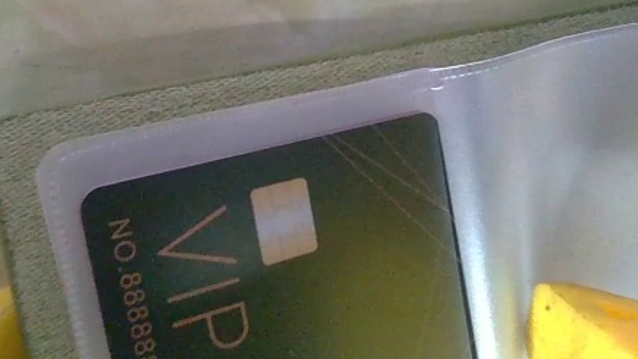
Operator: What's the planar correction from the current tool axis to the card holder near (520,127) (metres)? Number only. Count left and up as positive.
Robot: [-0.037, 0.024]
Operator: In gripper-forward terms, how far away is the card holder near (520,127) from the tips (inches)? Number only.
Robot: 0.4
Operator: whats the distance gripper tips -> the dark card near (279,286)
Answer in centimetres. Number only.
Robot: 1.7
